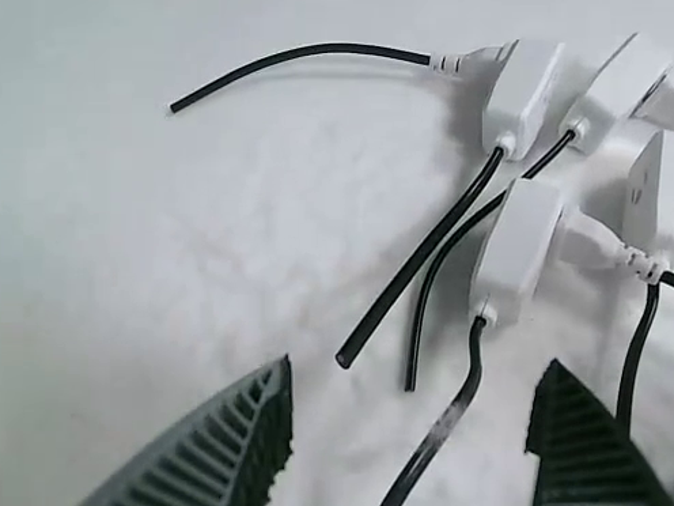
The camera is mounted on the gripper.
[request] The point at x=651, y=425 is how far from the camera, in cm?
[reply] 20.6 cm.
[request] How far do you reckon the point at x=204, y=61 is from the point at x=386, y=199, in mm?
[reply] 123 mm.
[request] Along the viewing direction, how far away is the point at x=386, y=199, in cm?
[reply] 25.8 cm.
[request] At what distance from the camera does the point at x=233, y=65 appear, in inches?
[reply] 12.0 in.
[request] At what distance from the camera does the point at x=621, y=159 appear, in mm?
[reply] 264 mm.
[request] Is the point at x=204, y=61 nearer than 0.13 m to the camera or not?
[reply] No.
